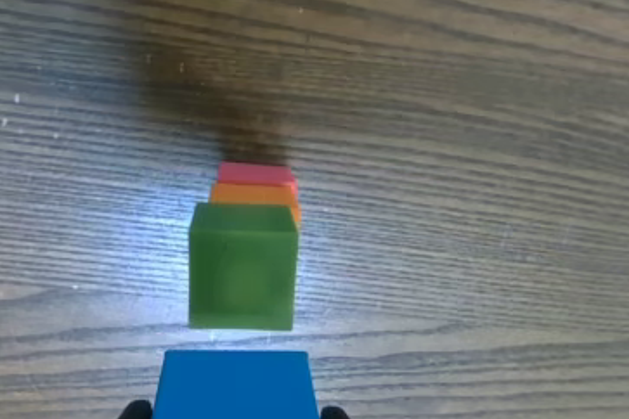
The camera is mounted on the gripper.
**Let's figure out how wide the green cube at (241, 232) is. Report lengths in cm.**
2.8 cm

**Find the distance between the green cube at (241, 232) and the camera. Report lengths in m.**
0.145 m

